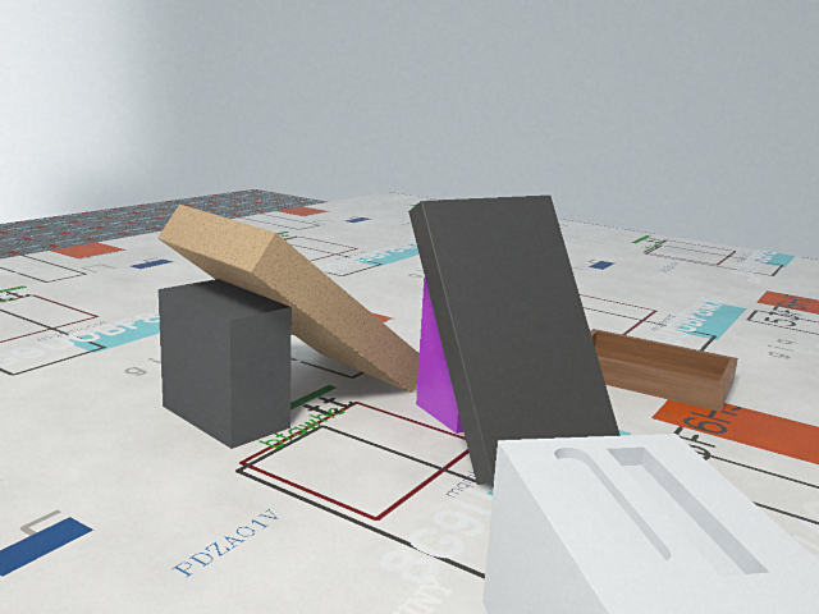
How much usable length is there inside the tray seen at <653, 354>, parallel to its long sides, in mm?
93
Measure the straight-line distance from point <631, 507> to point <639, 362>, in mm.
327
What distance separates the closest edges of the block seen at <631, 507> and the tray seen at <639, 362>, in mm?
206
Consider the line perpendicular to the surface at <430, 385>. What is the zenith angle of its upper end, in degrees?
90
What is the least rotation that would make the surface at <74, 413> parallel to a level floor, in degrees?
0
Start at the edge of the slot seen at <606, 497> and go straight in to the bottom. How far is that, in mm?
4
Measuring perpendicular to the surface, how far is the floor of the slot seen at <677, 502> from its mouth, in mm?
7
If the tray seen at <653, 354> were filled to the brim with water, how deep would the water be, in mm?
13
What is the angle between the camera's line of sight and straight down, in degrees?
73
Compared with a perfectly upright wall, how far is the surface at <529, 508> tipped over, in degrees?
0
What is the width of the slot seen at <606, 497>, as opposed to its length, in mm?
13
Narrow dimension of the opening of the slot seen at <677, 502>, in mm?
15
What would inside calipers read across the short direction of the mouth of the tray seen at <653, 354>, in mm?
52
